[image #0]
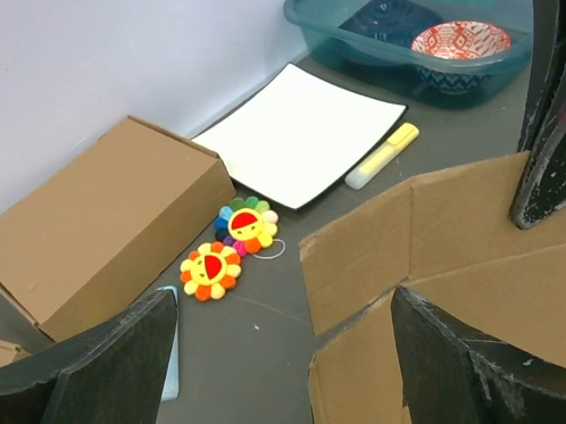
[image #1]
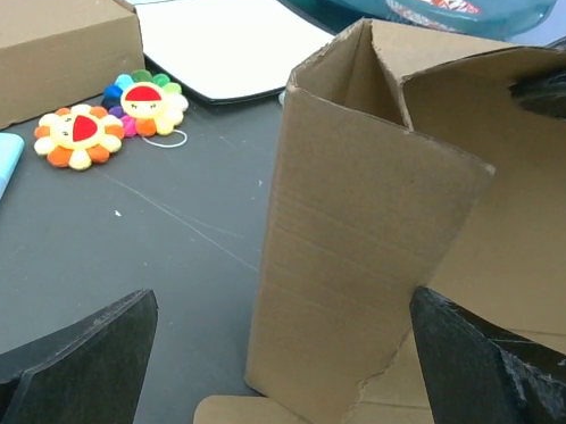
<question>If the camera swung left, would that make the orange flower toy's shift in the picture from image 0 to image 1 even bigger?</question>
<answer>no</answer>
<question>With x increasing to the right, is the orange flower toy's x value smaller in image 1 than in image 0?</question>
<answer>yes</answer>
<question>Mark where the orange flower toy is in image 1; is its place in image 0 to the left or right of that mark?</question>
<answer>right</answer>
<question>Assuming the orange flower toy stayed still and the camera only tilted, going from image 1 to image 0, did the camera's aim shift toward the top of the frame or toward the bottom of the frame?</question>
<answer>toward the top of the frame</answer>
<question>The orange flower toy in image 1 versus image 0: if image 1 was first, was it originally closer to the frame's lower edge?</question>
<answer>no</answer>
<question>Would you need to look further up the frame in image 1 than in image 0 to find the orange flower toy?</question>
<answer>yes</answer>
